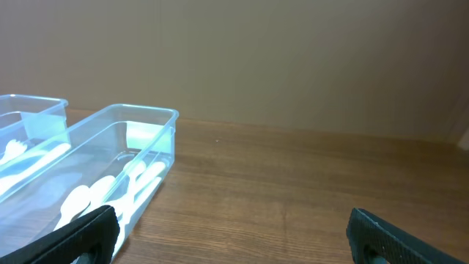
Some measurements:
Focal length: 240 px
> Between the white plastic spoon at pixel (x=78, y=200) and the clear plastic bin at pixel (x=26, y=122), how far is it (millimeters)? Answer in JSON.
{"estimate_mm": 206}
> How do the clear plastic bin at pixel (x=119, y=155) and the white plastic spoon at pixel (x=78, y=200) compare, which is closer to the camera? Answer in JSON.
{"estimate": "white plastic spoon"}
